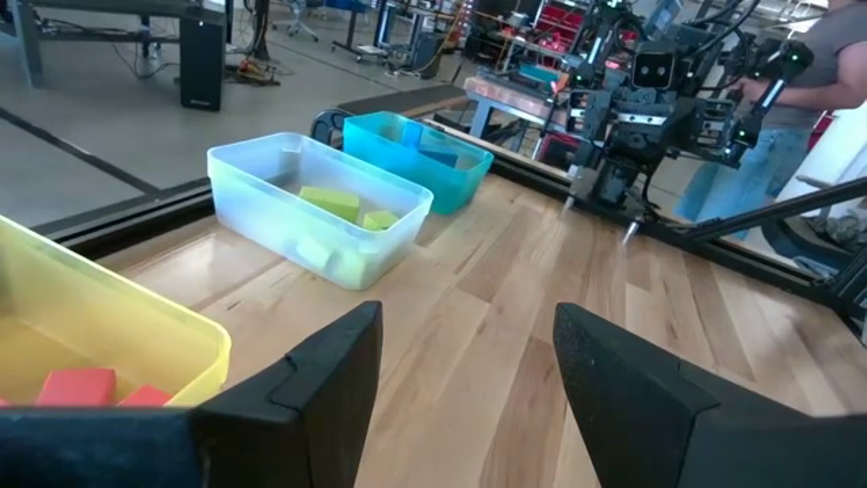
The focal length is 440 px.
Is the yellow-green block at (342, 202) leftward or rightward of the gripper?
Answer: left
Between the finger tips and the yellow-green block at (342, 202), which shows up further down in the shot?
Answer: the finger tips
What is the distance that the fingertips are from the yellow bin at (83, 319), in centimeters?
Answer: around 25.8 centimeters
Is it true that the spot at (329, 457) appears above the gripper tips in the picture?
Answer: no
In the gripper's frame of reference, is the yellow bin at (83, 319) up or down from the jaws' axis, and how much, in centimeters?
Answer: 6.9 centimeters down
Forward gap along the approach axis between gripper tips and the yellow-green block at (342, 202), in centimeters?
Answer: around 33.8 centimeters
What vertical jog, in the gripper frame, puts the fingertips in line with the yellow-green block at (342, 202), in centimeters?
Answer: 5.3 centimeters down
